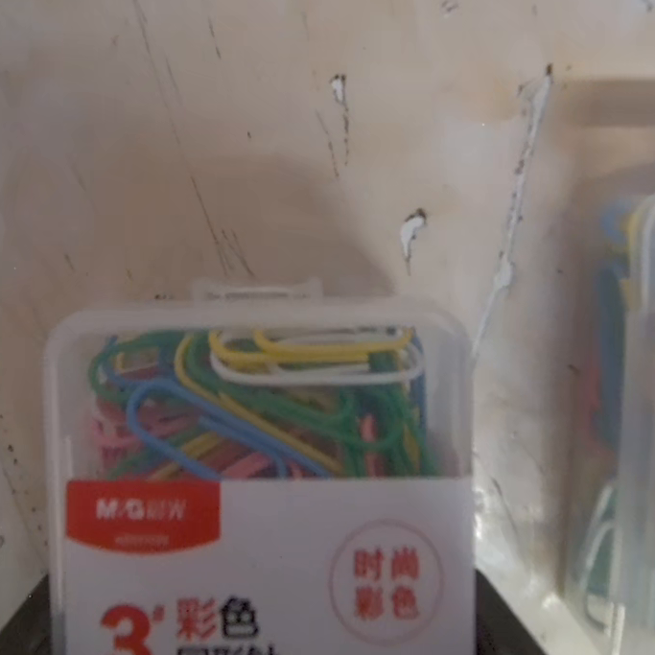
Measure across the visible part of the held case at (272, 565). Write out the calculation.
Real size ≈ 4.7 cm
Endpoints: (49, 569), (473, 563)
Size in pixels = sqrt((473 - 49)^2 + (569 - 563)^2) = 424 px
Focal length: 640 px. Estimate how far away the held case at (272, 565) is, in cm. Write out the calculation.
Distance from the camera = focal length * real size / size in pixels = 640 * 4.7 / 424 = 7.1 cm
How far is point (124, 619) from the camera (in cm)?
7.1
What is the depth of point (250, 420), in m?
0.074
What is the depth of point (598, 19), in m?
0.095
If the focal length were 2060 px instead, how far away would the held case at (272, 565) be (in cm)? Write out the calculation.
Distance from the camera = focal length * real size / size in pixels = 2060 * 4.7 / 424 = 22.8 cm
